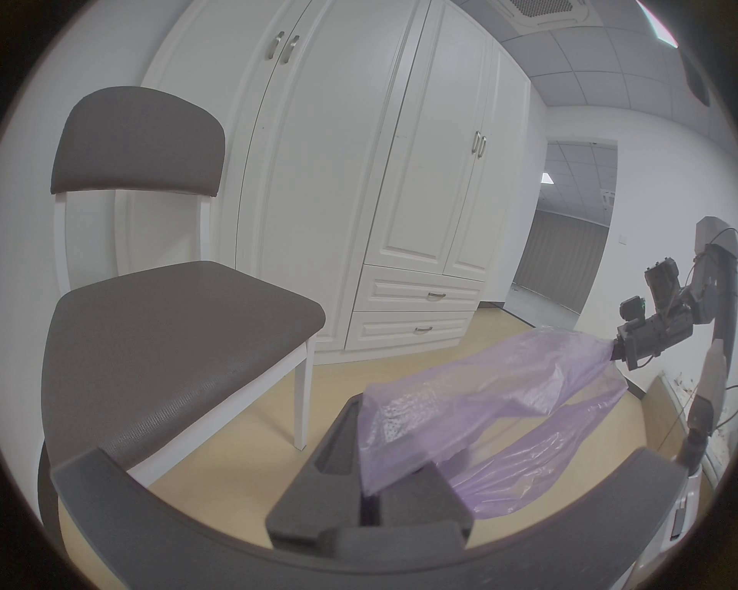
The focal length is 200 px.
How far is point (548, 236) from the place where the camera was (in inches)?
180.03

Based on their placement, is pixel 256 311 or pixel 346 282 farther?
pixel 346 282

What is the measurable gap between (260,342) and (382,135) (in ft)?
2.14

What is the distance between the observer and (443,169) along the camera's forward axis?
2.117 feet

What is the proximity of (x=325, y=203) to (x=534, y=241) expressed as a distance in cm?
725.4

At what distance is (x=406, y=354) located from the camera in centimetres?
100.1

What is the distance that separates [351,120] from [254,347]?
629 millimetres

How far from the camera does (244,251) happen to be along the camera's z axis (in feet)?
1.64

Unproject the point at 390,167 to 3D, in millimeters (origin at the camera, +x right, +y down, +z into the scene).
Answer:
(72, -412, 569)

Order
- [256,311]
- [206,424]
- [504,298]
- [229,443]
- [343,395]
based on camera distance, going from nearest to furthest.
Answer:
1. [206,424]
2. [256,311]
3. [229,443]
4. [343,395]
5. [504,298]

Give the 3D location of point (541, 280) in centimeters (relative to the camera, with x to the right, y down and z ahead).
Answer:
(507.3, -46.3, 467.8)

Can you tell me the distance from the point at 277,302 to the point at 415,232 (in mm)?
579

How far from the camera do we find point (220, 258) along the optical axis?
475 millimetres

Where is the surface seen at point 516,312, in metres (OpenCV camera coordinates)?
(2.109, 0.233, 2.418)

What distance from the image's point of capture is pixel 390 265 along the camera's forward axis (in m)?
0.72

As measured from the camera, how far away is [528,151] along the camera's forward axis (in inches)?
60.27

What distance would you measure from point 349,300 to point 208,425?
591 mm

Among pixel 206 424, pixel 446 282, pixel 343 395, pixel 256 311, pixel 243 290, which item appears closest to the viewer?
pixel 206 424

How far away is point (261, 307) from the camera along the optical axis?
0.27 metres

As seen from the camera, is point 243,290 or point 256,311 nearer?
point 256,311

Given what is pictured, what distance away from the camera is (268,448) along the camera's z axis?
0.42 m

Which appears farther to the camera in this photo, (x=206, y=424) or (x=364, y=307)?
(x=364, y=307)

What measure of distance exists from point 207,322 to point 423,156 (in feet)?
2.49
